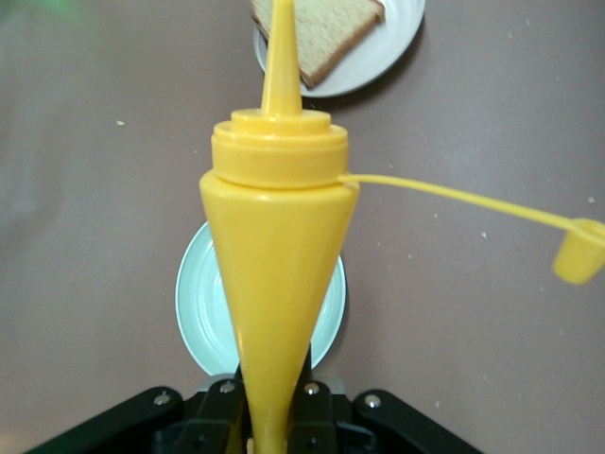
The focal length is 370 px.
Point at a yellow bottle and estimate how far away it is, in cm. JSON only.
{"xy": [278, 205], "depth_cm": 8.9}
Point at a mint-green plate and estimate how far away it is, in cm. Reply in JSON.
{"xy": [202, 312], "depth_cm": 41.3}
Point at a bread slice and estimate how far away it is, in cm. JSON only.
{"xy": [331, 26], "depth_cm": 40.9}
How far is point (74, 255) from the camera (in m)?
0.525
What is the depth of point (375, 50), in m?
0.405
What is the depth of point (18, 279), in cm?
56.1
